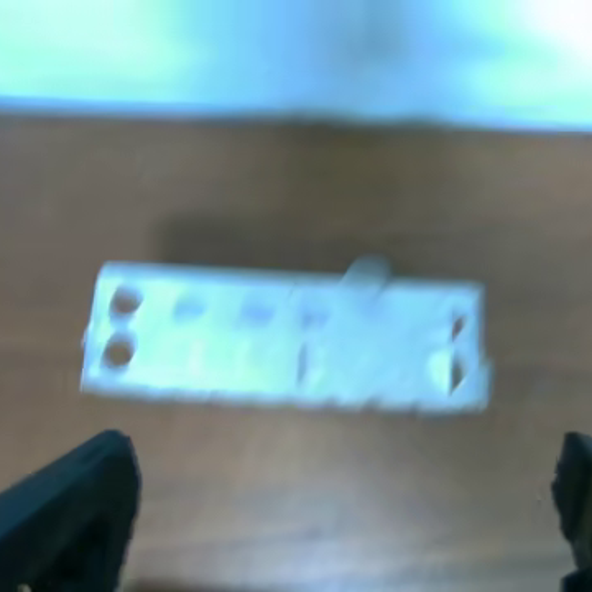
Prompt: Where along the depth axis is the white rack at x=282, y=342, counting from the camera?
Response: 0.246m

